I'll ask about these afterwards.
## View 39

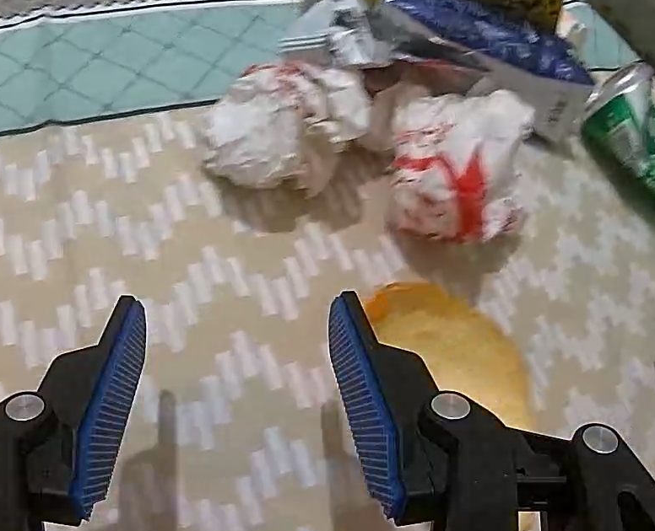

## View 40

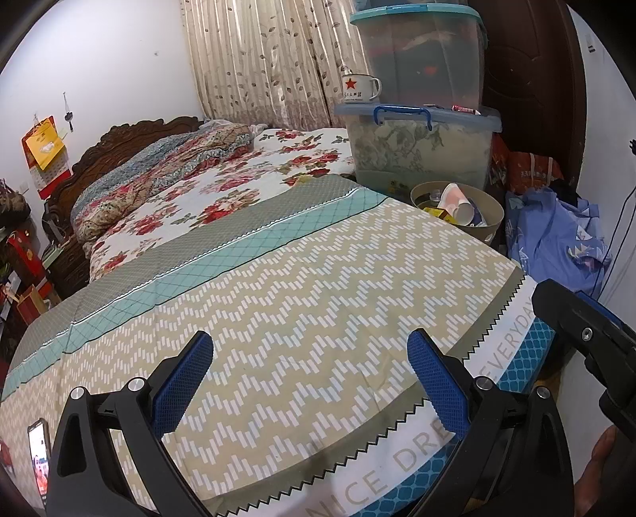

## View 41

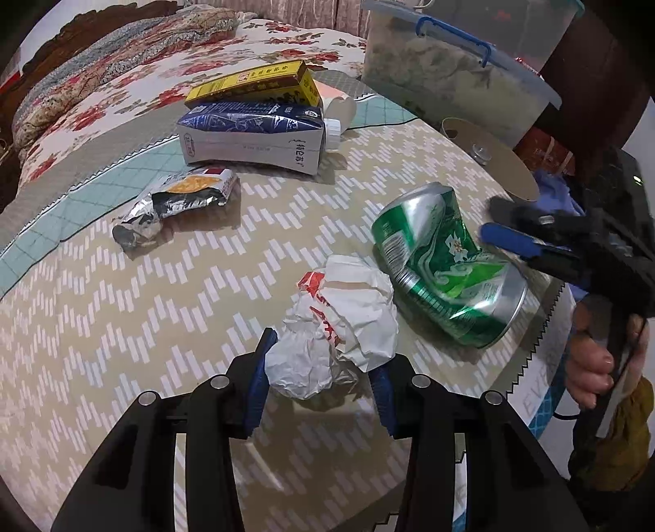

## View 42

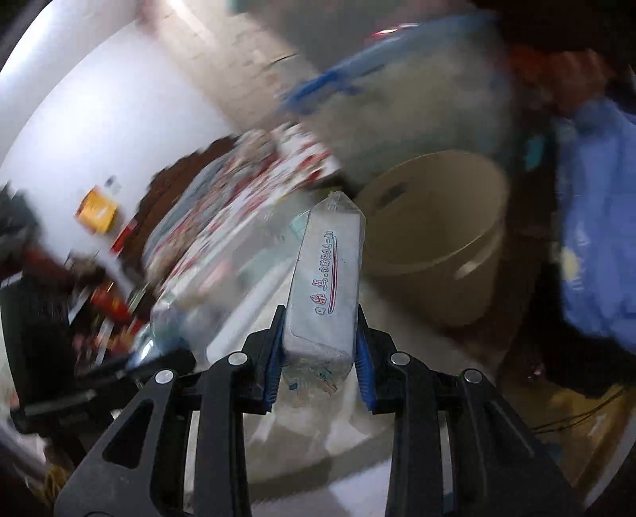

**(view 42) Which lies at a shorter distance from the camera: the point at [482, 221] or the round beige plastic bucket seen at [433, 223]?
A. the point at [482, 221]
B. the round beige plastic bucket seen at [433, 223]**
A.

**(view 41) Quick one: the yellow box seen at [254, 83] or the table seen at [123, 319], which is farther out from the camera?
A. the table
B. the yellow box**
B.

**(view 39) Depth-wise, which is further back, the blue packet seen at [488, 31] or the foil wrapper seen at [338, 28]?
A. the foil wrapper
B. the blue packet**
B.

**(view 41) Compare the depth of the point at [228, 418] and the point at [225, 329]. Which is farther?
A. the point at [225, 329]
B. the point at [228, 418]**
A.

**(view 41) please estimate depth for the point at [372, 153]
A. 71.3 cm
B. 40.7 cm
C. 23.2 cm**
C.

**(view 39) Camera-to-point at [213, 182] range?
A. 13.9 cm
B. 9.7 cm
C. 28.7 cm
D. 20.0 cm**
D.

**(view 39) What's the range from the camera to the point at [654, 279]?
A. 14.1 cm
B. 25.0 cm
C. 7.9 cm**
B.

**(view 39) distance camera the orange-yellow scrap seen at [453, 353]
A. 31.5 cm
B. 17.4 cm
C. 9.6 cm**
B.

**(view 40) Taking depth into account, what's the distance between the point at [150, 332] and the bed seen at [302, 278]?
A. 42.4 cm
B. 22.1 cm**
B.

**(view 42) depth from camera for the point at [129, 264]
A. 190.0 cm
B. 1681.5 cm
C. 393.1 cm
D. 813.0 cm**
A.

